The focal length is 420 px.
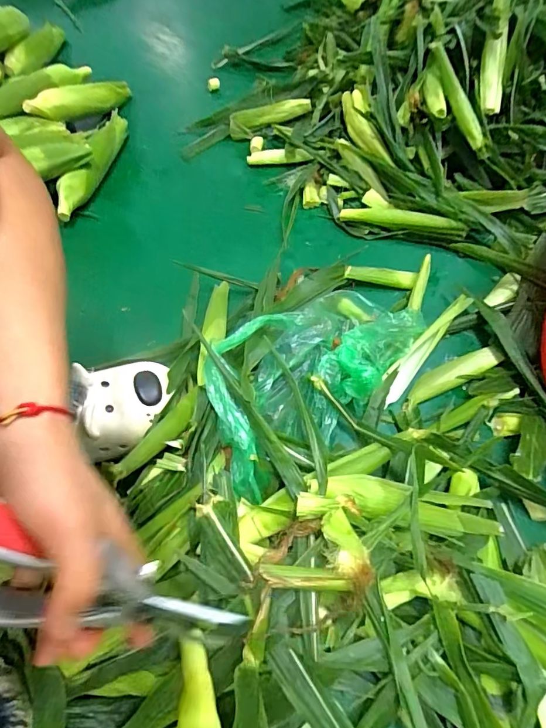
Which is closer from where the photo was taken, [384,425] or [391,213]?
[384,425]

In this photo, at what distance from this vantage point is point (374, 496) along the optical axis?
0.416m

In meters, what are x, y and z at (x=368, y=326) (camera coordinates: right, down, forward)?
(0.121, -0.048, 0.528)

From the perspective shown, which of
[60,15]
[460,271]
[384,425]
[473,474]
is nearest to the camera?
[473,474]

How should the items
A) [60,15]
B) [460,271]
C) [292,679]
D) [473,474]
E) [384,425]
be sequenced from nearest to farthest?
[292,679], [473,474], [384,425], [460,271], [60,15]

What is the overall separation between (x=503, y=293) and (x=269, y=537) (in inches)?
17.67

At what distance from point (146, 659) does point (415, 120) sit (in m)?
0.789

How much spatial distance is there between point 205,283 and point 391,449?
0.366m

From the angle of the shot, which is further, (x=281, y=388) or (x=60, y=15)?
(x=60, y=15)

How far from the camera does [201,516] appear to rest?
1.347 ft

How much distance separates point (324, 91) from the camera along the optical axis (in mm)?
750

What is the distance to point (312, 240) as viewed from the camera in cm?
67.7

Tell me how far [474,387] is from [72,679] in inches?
21.41

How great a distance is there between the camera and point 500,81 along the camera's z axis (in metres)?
0.640

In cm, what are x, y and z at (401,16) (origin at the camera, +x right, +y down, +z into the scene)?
(20.6, -55.9, 67.4)

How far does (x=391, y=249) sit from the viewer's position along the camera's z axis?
0.662 m

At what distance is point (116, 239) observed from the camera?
0.729 meters

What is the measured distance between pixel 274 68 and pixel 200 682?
1.026 m

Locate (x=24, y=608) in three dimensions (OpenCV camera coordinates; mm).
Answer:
(-147, 144, 247)

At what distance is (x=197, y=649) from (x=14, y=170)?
1.196ft

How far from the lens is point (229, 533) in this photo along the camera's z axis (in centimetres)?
41.2

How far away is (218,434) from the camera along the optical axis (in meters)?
0.461
